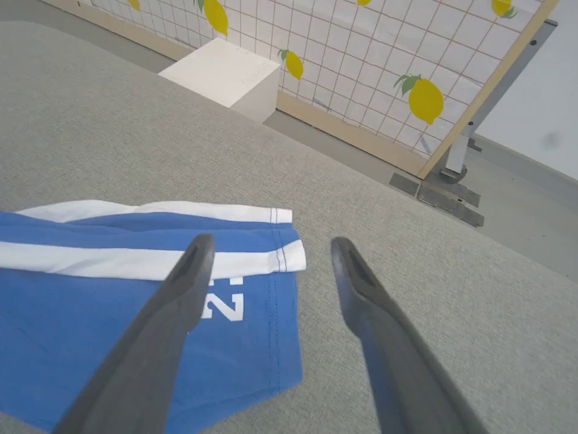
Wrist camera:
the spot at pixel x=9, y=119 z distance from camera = 10.9 inches.
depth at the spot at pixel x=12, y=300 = 6.6 inches.
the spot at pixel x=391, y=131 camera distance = 31.0 inches.
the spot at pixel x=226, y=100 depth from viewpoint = 26.9 inches.
